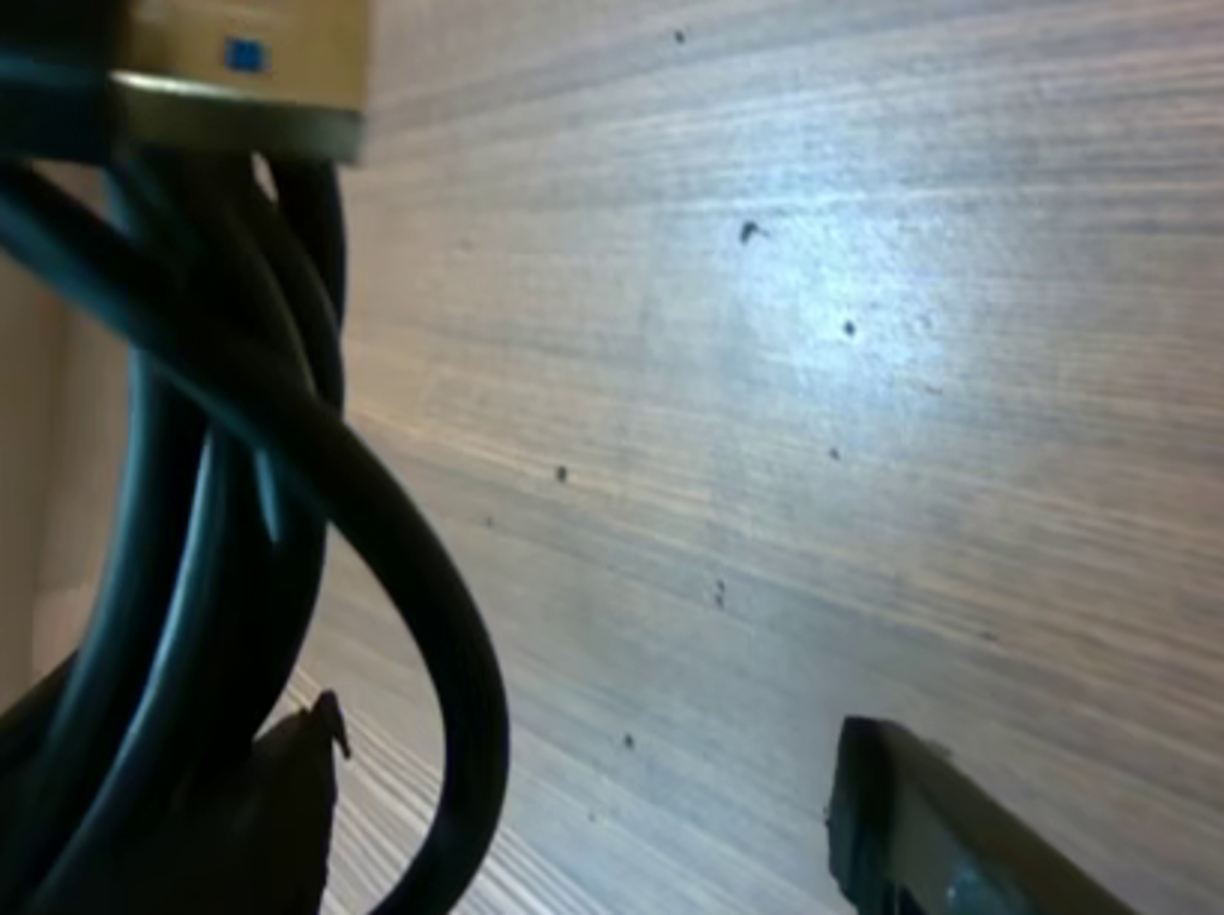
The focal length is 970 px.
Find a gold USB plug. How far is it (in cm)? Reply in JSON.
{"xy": [252, 7], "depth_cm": 6.3}
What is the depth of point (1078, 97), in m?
0.221
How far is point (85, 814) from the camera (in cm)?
7.7
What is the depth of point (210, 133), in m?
0.064
